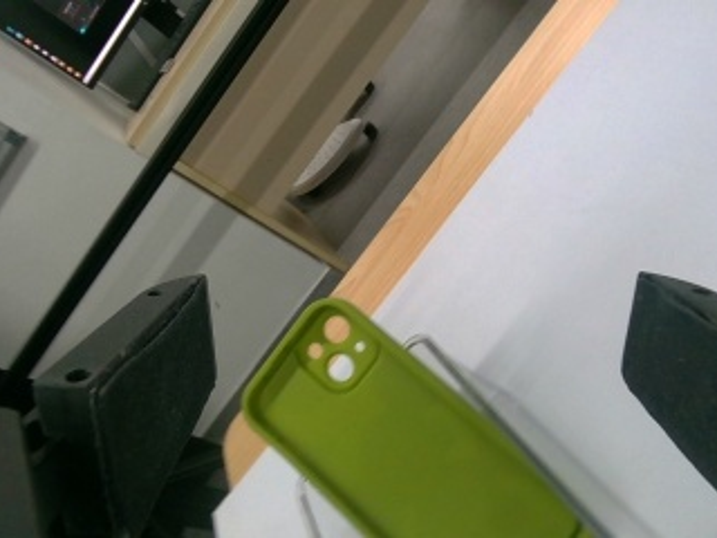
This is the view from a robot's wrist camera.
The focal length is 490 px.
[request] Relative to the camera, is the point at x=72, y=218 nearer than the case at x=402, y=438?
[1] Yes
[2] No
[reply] [2]
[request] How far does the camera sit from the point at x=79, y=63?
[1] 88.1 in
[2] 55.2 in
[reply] [2]
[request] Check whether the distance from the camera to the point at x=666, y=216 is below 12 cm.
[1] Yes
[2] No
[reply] [2]
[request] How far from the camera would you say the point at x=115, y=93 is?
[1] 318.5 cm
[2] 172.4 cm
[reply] [2]
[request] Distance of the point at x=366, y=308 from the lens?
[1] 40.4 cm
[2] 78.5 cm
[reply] [1]
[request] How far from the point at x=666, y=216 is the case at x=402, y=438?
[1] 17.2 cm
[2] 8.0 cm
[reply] [1]
